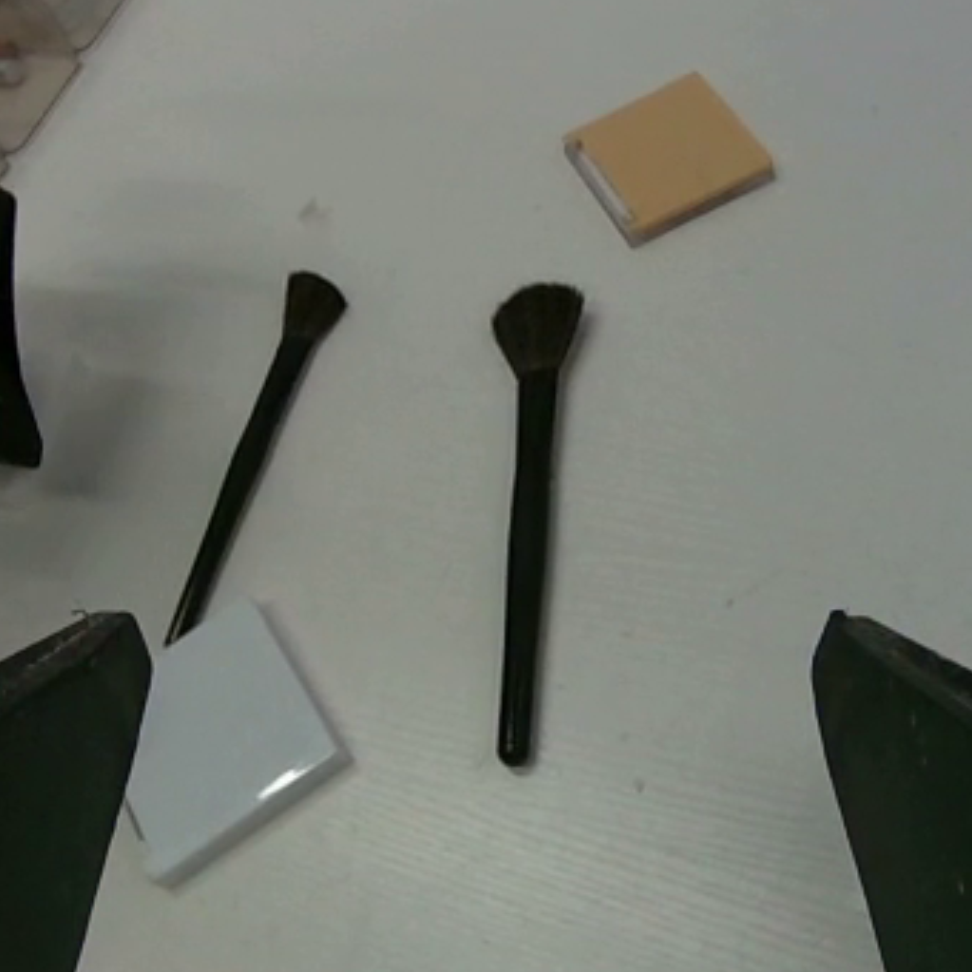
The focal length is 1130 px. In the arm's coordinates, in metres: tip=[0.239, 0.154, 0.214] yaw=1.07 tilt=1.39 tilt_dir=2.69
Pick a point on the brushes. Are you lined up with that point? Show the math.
Brushes: pixel (525, 514)
Going straight down, the gripper lands at: (660, 915)
Error right in the picture ≈ -0.036 m
Error up in the picture ≈ 0.134 m
Picture right, in the arm's axes = (cos(yaw), sin(yaw)) = (cos(1.07), sin(1.07)) = (0.480, 0.877)
Picture up, in the arm's axes = (-sin(yaw), cos(yaw)) = (-0.877, 0.480)
Move = error right · picture right + error up · picture up = -0.036 · (0.480, 0.877) + 0.134 · (-0.877, 0.480) = (-0.135, 0.033) m
Target = tip + move = (0.239, 0.154) + (-0.135, 0.033) = (0.104, 0.187) m
Length of the move = √((-0.135)² + 0.033²) = 0.139 m
Lined up (within 0.02 m)? 0.139 ≥ 0.02, so no
